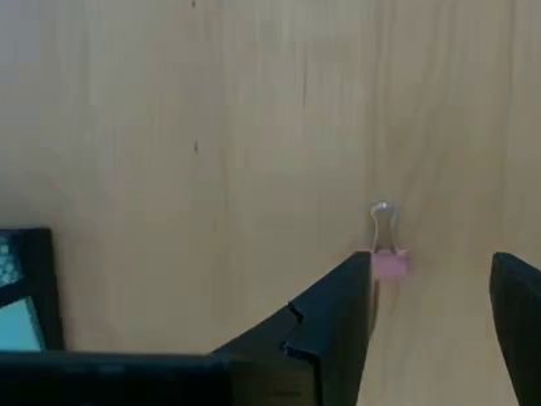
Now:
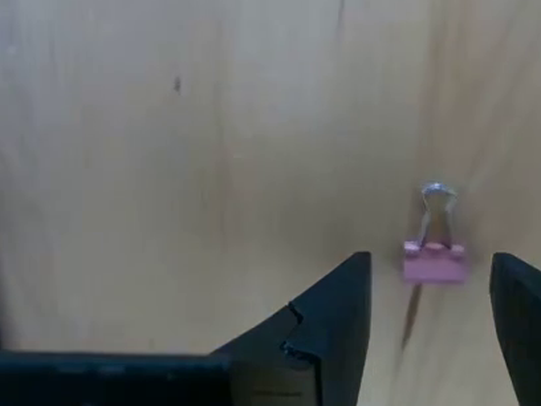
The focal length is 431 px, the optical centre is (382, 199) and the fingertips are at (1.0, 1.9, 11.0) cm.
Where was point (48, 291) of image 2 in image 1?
[101, 296]
